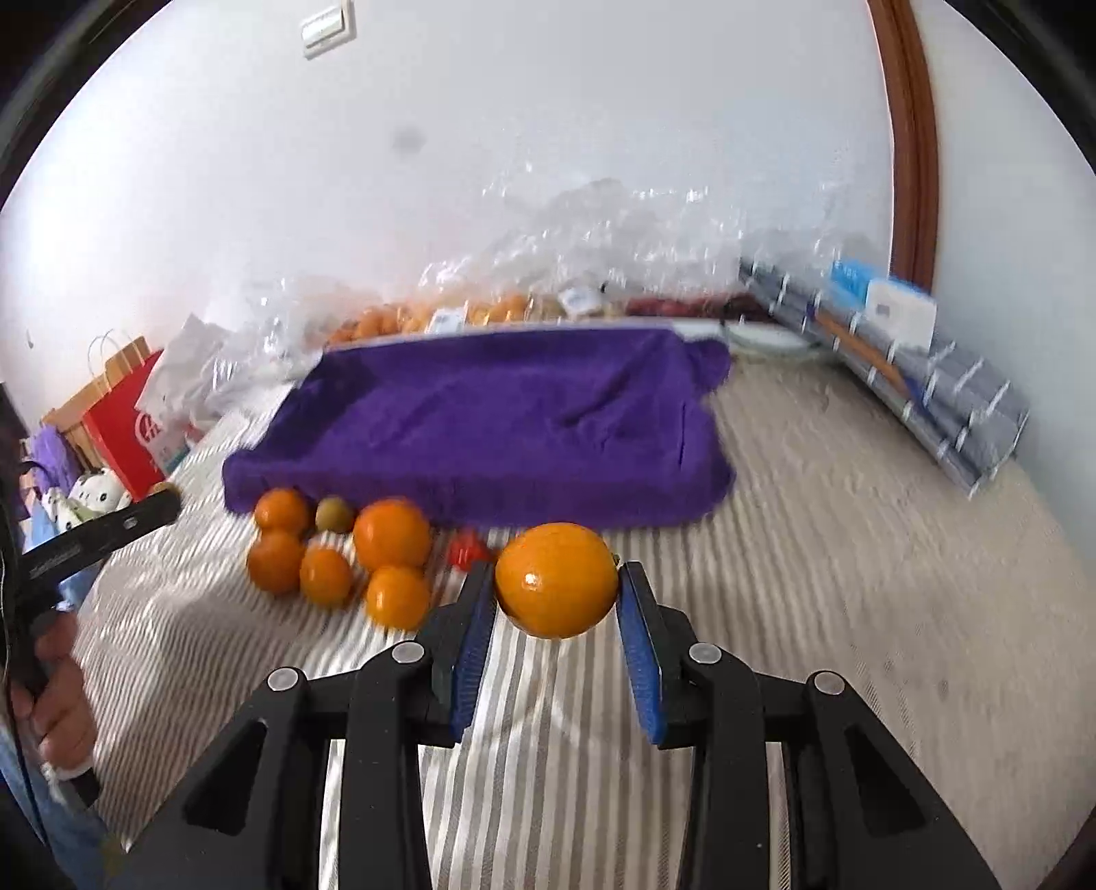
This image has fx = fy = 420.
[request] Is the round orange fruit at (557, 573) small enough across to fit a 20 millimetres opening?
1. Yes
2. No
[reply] 2.
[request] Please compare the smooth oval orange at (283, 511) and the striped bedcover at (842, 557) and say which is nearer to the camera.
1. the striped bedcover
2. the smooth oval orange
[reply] 1.
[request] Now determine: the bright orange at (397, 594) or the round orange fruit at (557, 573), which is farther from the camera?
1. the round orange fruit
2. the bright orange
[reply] 2.
